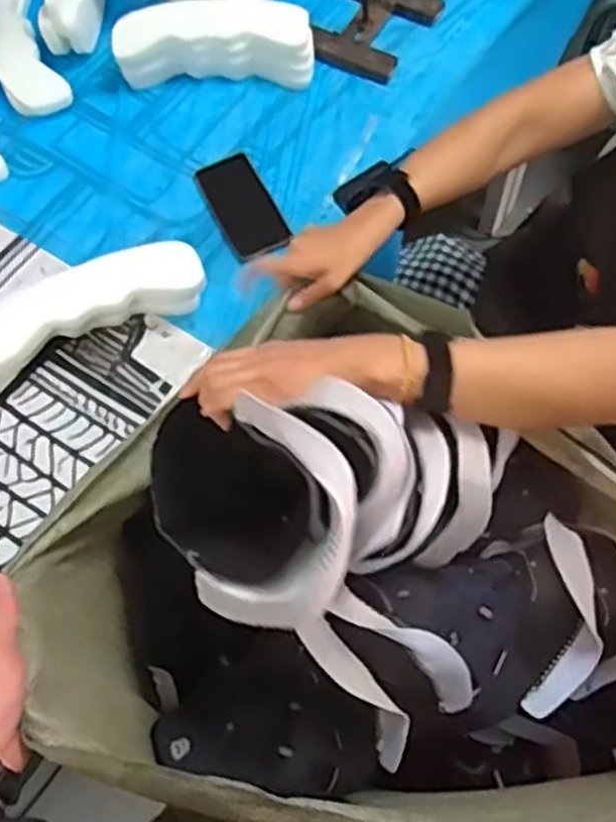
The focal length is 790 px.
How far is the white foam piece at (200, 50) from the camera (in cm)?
108.9
